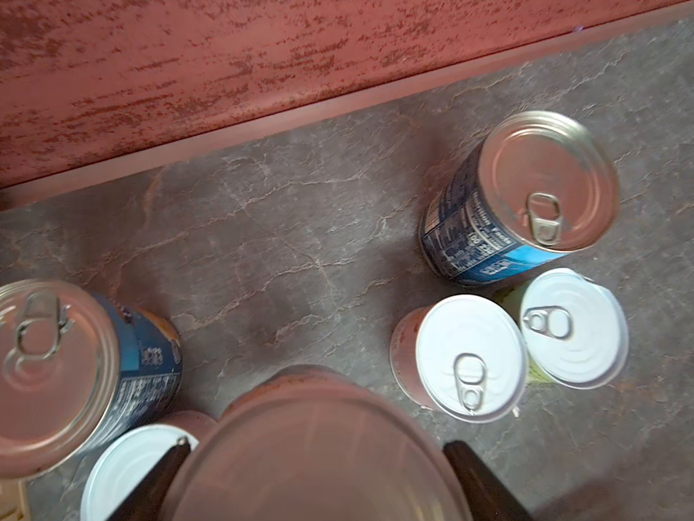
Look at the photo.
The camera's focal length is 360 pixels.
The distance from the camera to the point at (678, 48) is 421 mm.
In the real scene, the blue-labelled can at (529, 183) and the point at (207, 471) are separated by 220 mm, point to point.
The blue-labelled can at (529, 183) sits 224 mm from the camera.
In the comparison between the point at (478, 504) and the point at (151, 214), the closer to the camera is the point at (478, 504).
